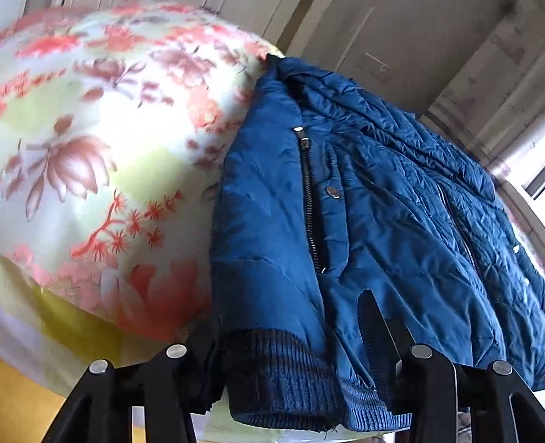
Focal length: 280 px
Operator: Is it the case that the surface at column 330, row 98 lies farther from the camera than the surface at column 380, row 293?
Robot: yes
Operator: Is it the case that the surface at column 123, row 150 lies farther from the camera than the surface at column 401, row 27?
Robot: no
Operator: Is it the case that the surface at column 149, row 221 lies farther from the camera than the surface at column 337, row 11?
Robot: no
